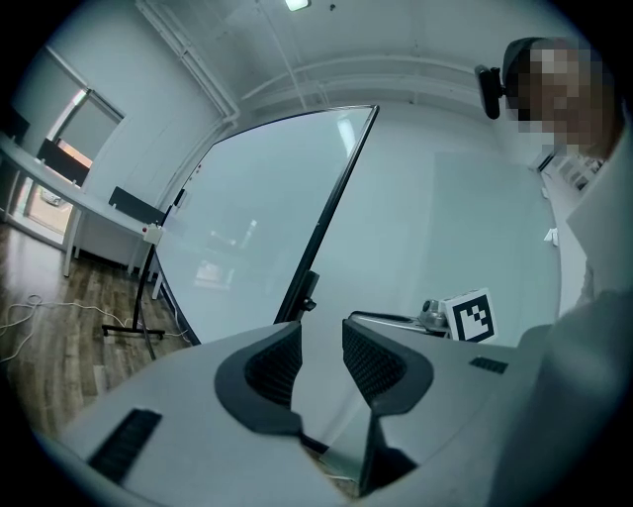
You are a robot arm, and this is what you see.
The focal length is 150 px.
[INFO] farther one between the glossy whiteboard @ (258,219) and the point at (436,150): point at (436,150)
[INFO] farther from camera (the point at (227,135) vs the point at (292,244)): point at (227,135)
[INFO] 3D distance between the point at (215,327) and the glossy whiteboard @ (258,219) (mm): 290
